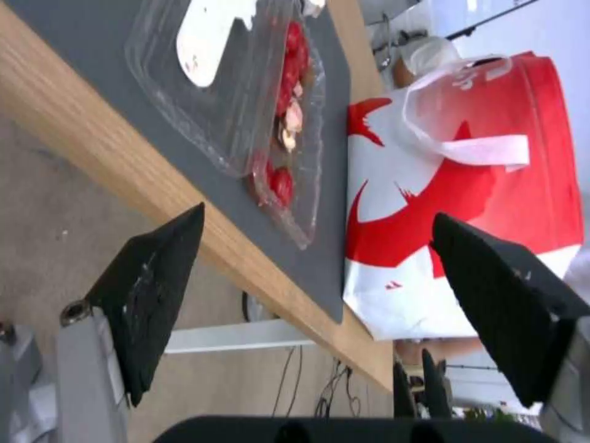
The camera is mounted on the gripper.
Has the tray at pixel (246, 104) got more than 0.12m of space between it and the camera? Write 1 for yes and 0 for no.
1
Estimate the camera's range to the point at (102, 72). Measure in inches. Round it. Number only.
6
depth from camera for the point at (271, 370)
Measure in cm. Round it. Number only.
164
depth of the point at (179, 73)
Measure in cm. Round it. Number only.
21
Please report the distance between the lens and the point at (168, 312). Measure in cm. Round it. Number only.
10
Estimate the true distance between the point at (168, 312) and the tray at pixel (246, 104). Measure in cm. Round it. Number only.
20
